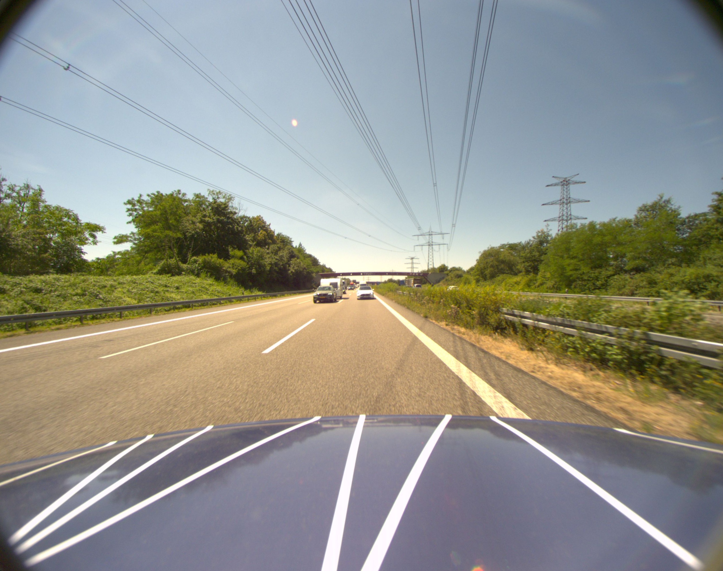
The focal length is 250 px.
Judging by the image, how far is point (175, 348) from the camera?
7.29 m

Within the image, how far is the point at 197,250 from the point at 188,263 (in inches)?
287

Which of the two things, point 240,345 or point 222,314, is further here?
point 222,314

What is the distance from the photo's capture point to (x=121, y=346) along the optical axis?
25.5 ft

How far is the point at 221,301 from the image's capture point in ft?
80.0

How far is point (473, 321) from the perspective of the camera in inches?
344

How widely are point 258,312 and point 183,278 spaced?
18.5m

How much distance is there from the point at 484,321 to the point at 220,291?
2981 cm

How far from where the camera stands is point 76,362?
6.23 m

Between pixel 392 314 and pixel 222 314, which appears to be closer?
pixel 392 314

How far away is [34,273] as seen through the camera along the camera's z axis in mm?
18026

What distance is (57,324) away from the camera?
12.7m

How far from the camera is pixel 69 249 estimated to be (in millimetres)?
20702

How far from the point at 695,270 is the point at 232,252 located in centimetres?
5185

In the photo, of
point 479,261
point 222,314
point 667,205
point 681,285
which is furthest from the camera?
point 479,261

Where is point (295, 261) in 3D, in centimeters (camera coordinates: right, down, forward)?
(-1726, -686, 6497)

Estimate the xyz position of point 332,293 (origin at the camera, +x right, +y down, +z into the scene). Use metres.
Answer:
(-2.84, 0.44, 23.52)

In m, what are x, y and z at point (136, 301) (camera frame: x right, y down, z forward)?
(-16.24, 0.96, 18.24)

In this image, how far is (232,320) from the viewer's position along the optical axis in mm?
13461

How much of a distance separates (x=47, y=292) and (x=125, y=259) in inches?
1094

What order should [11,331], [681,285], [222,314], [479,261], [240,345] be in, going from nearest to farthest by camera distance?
[240,345] → [11,331] → [222,314] → [681,285] → [479,261]

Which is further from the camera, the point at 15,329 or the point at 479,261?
the point at 479,261

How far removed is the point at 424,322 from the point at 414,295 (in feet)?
28.0
